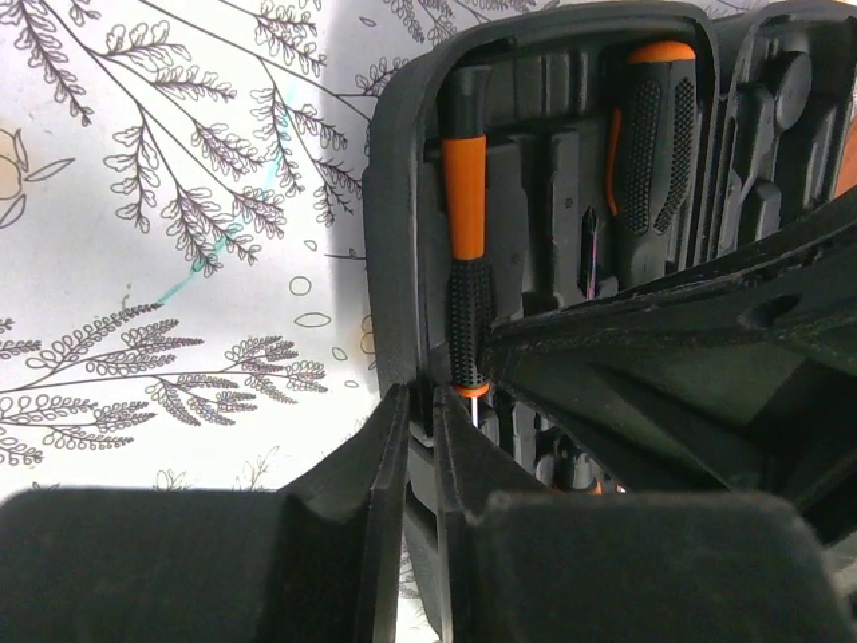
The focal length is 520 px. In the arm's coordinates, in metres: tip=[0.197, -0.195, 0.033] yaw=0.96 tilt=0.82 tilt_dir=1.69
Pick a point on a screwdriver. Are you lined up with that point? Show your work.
Screwdriver: at (650, 146)
Spot straight below the gripper: (370, 363)
Gap right in the picture ≈ 0.096 m
Gap up in the picture ≈ 0.066 m
Picture right, in the arm's axes = (cos(yaw), sin(yaw)) = (cos(0.96), sin(0.96)) = (0.574, 0.819)
Picture up, in the arm's axes = (-sin(yaw), cos(yaw)) = (-0.819, 0.574)
Move = gap right * picture right + gap up * picture up = 0.096 * (0.574, 0.819) + 0.066 * (-0.819, 0.574) = (0.001, 0.117) m
Goal = tip + move = (0.197, -0.195) + (0.001, 0.117) = (0.198, -0.078) m
Distance to move = sqrt(0.001^2 + 0.117^2) = 0.117 m
Lined up (within 0.02 m)? 0.117 >= 0.02, so no
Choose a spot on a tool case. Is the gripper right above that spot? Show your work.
Tool case: at (774, 66)
Spot straight below the gripper: (370, 363)
Gap right in the picture ≈ 0.231 m
Gap up in the picture ≈ 0.101 m
Picture right, in the arm's axes = (cos(yaw), sin(yaw)) = (cos(0.96), sin(0.96)) = (0.574, 0.819)
Picture up, in the arm's axes = (-sin(yaw), cos(yaw)) = (-0.819, 0.574)
Move = gap right * picture right + gap up * picture up = 0.231 * (0.574, 0.819) + 0.101 * (-0.819, 0.574) = (0.050, 0.247) m
Goal = tip + move = (0.197, -0.195) + (0.050, 0.247) = (0.247, 0.052) m
Distance to move = sqrt(0.050^2 + 0.247^2) = 0.252 m
Lined up (within 0.02 m)? 0.252 >= 0.02, so no
